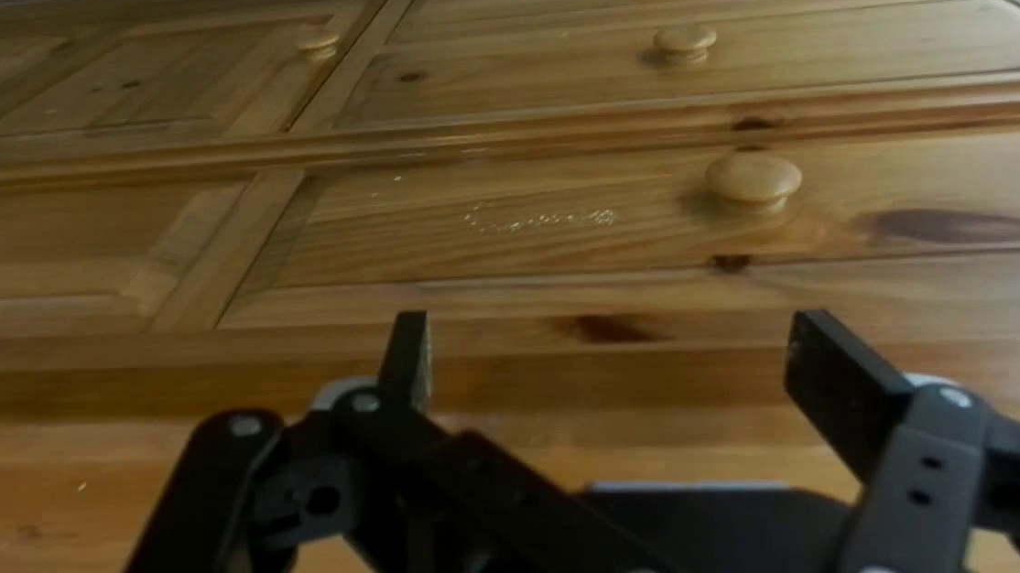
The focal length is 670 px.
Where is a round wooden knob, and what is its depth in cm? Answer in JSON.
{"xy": [752, 178], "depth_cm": 35.9}
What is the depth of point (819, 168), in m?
0.372
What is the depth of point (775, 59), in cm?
49.1
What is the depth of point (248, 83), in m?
0.619
